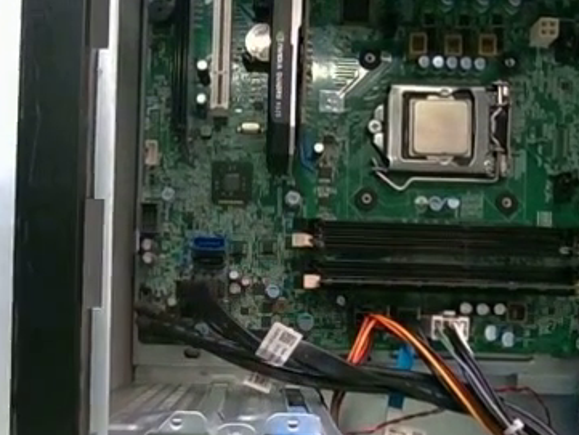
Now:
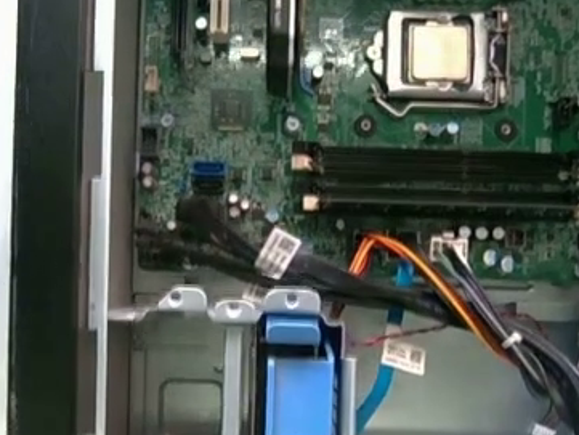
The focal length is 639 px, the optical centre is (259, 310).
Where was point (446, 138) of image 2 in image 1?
[447, 212]
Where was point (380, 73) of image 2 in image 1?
[381, 146]
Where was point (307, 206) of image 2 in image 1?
[307, 284]
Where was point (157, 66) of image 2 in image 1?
[158, 140]
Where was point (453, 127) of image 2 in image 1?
[453, 201]
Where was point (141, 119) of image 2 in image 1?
[141, 195]
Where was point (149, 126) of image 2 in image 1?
[150, 200]
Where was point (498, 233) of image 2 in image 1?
[499, 309]
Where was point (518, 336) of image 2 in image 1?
[520, 423]
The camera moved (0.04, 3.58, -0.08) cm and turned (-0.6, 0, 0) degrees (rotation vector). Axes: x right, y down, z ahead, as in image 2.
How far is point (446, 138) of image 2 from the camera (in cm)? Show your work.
Same point in image 1: (447, 212)
Lens distortion: small
Without the rotation = (447, 212) rotated by (0.6, 0, 0) degrees = (447, 205)
Disparity in y = 205 - 138 = 67 px
Pixels from centre = 205 - 310 = -105 px
Depth = (focal length * move down - pixels from centre * move ahead) / disparity = (639 * 3.58 - (-105) * (-0.08)) / 67 = (2287.62 - 8.4) / 67 = 2279.22 / 67 = 34.0 cm
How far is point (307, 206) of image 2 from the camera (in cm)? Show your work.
Same point in image 1: (307, 284)
Lens distortion: small
Without the rotation = (307, 284) rotated by (0.6, 0, 0) degrees = (307, 277)
Disparity in y = 277 - 206 = 71 px
Pixels from centre = 277 - 310 = -33 px
Depth = (focal length * move down - pixels from centre * move ahead) / disparity = (639 * 3.58 - (-33) * (-0.08)) / 71 = (2287.62 - 2.64) / 71 = 2284.98 / 71 = 32.2 cm
